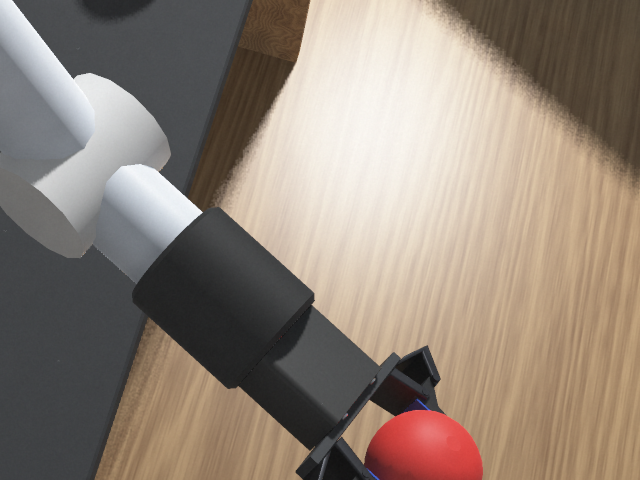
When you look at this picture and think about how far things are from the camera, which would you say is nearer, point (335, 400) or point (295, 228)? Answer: point (335, 400)
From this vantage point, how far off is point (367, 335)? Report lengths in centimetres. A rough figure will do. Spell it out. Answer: one hundred seventy centimetres
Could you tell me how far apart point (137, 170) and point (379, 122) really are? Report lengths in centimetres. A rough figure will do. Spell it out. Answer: one hundred twelve centimetres
